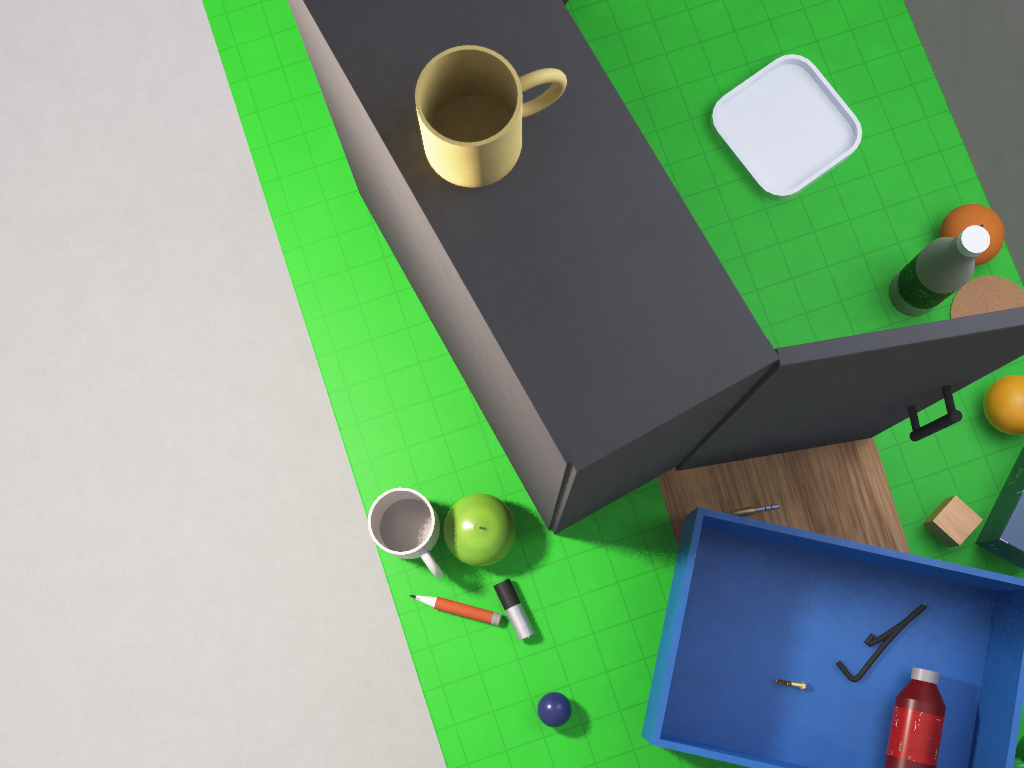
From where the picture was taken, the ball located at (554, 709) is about 1.5 m away.
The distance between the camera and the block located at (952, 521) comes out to 1.6 m.
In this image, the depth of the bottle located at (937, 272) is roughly 1.5 m.
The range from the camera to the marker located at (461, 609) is 1.6 m.
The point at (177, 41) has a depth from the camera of 2.5 m.
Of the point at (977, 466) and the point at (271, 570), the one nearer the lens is the point at (977, 466).
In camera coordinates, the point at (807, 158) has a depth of 1.7 m.
